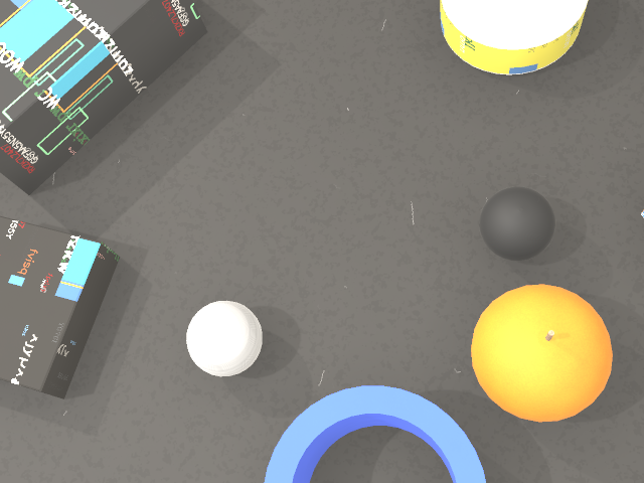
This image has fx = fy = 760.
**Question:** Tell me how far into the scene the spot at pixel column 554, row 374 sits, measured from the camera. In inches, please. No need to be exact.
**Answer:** The depth is 13 inches.

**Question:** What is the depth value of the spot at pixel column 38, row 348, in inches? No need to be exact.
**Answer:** Roughly 16 inches.

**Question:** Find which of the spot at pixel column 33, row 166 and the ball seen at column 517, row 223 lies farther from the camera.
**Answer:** The spot at pixel column 33, row 166.

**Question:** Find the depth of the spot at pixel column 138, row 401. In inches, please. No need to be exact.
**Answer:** Looks like 17 inches.

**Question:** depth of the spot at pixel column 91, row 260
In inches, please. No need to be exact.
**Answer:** The spot at pixel column 91, row 260 sits about 17 inches away.

